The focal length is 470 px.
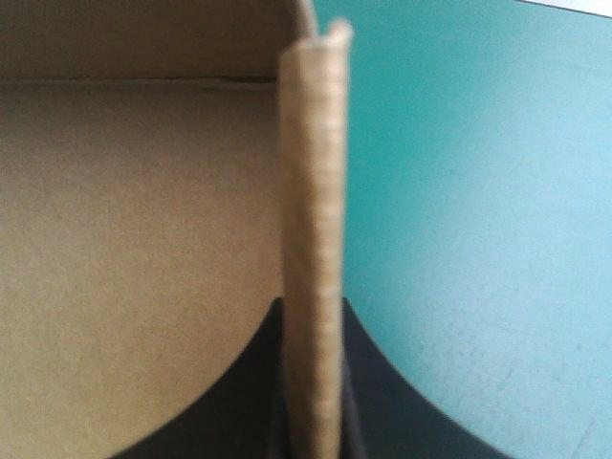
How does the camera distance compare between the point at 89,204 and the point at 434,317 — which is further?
the point at 434,317

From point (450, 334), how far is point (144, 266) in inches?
7.82

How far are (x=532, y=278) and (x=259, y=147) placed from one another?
0.211 metres

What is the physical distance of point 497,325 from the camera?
29.8cm

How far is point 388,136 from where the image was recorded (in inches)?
14.79

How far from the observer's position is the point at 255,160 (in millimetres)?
193

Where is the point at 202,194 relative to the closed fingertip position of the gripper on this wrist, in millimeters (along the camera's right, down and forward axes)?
(-44, -37, 74)

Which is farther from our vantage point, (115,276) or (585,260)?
(585,260)

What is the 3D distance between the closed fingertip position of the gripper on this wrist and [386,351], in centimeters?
20.3

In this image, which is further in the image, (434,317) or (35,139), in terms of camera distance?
(434,317)

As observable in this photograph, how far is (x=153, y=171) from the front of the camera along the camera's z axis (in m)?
0.198

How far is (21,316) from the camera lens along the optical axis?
207 millimetres

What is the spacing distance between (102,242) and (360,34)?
0.312m

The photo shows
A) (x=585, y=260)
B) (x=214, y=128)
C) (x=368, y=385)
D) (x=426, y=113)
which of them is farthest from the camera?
(x=426, y=113)

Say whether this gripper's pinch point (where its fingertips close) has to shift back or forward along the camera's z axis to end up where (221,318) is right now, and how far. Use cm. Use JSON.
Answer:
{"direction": "forward", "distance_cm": 7.6}

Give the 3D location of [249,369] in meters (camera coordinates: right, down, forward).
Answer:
(-0.010, 0.029, 0.084)

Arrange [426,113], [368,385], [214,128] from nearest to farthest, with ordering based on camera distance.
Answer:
1. [368,385]
2. [214,128]
3. [426,113]

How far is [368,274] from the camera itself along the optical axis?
1.090ft

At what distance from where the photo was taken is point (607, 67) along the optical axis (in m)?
0.353

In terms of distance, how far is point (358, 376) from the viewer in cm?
8.3

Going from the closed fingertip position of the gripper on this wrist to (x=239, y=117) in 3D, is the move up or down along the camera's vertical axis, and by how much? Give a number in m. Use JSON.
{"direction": "up", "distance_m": 0.069}

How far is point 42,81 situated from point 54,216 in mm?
56

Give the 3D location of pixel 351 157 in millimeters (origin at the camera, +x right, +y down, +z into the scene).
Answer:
(37, -40, 376)

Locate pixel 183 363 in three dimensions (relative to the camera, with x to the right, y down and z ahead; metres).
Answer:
(-0.052, 0.066, 0.201)

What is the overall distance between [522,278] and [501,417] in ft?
0.280

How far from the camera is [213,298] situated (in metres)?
0.199

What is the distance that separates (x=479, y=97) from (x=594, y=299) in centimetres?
16.8
